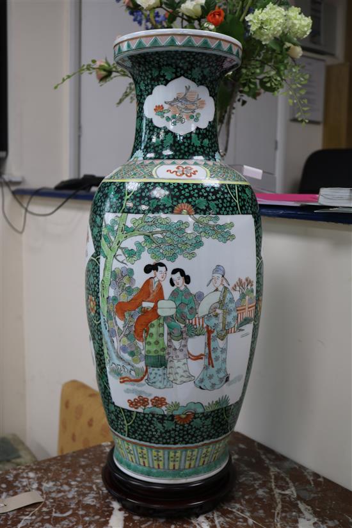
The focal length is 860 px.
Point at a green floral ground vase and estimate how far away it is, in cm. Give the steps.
Location: (174, 283)
Opposite edges: (170, 513), (178, 29)
Span in the image = sqrt((178 - 170)^2 + (513 - 29)^2) = 484 px
True span ≈ 65.0 cm
Depth = focal length * true span / span in the image = 860 * 65.0 / 484 = 115.5 cm
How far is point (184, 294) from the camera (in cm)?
112.1
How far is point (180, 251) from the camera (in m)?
1.115
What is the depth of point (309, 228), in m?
1.328
